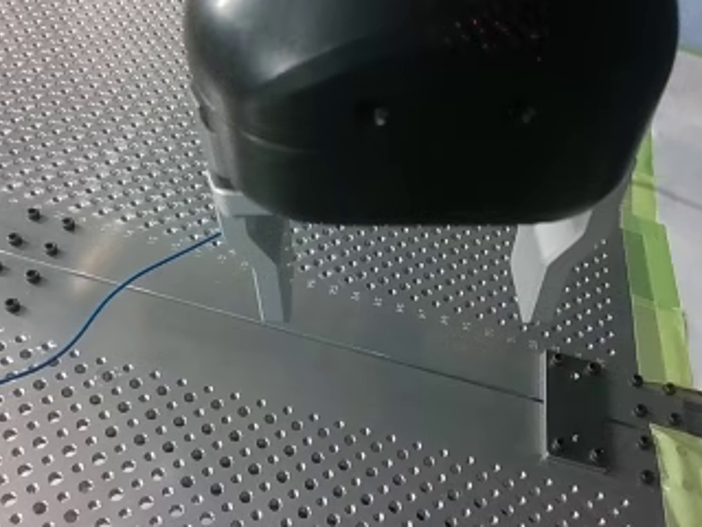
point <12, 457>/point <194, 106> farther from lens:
point <194, 106>
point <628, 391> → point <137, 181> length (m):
0.470
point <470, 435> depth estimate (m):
0.503
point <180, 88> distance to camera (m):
0.713
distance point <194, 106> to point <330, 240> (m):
0.219
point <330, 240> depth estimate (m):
0.610
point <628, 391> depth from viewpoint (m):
0.560
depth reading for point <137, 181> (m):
0.614
